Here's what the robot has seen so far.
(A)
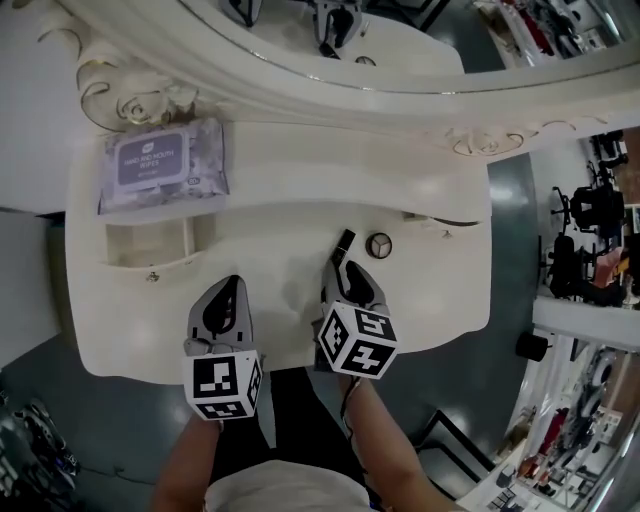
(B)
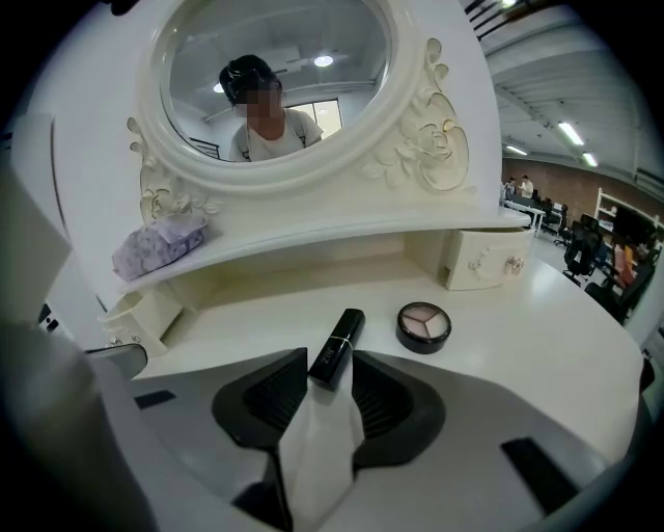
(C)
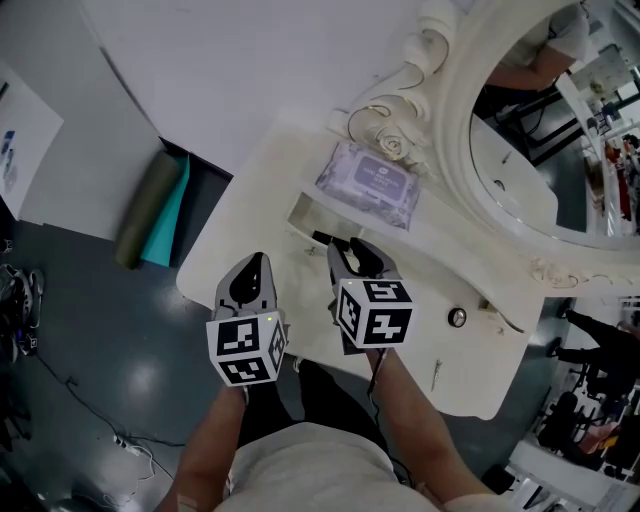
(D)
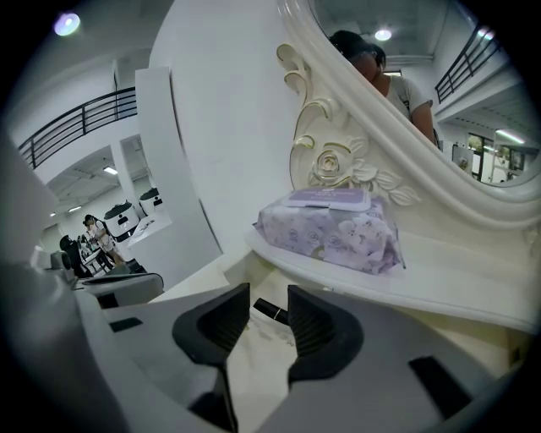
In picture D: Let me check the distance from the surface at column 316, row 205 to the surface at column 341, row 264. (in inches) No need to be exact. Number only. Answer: 3
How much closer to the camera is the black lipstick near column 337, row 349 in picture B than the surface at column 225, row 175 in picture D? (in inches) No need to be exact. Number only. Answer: 14
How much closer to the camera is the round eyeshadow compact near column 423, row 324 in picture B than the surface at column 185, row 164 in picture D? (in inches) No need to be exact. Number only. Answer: 24
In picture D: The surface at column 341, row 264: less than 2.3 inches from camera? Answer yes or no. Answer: no
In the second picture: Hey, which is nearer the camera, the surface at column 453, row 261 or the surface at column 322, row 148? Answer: surface at column 453, row 261
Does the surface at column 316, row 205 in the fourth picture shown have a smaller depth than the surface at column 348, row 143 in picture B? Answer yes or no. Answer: yes
